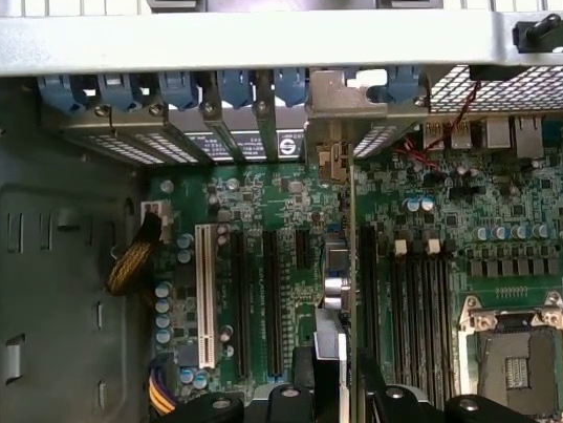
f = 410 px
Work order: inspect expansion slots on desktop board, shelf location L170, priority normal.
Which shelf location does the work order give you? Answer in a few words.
Shelf location L170
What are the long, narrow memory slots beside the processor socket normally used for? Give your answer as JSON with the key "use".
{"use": "holding RAM modules"}
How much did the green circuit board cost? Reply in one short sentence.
I can't tell its price from the photo.
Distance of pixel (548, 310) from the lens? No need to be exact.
26 centimetres.
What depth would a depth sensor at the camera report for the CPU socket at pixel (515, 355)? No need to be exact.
26 centimetres.
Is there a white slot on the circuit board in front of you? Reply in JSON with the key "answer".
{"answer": "yes"}
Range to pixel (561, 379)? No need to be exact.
26 centimetres.
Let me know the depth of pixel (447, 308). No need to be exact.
26 centimetres.
